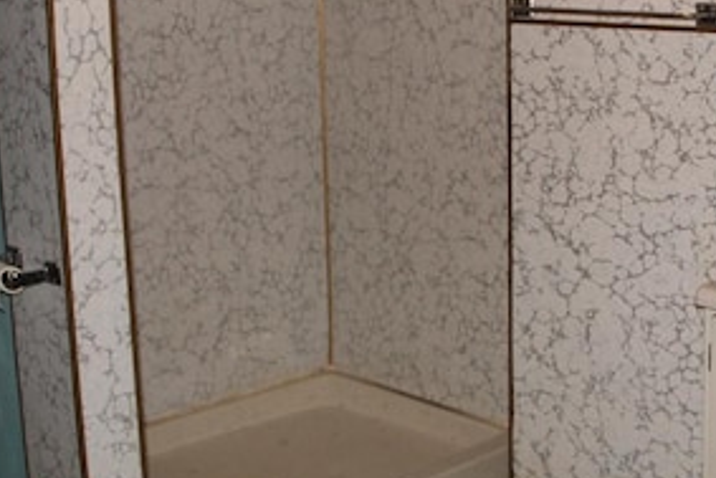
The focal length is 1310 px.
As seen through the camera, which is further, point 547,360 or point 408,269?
point 408,269

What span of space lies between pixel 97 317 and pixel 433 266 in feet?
4.42

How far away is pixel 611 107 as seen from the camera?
2.67 metres

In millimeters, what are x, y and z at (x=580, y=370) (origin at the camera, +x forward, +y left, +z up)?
(2842, -484, -286)

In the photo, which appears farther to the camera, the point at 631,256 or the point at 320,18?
the point at 320,18

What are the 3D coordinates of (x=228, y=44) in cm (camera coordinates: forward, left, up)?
(381, 37, 56)

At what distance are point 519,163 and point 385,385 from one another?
1326 millimetres

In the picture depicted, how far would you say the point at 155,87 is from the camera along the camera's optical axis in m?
3.69

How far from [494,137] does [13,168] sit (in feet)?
4.40

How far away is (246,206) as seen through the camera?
155 inches

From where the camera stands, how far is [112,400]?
8.90 ft

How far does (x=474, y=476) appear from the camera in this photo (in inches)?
136

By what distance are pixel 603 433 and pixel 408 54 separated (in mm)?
1374

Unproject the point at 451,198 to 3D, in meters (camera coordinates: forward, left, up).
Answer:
(3.70, -0.27, 0.11)

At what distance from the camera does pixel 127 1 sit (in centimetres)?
358

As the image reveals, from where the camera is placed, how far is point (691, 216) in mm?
2573

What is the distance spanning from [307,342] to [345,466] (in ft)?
1.87

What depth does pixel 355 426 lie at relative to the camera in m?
3.97

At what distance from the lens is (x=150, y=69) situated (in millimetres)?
3674

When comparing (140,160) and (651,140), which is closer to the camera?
(651,140)

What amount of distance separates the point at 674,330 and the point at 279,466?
1456mm
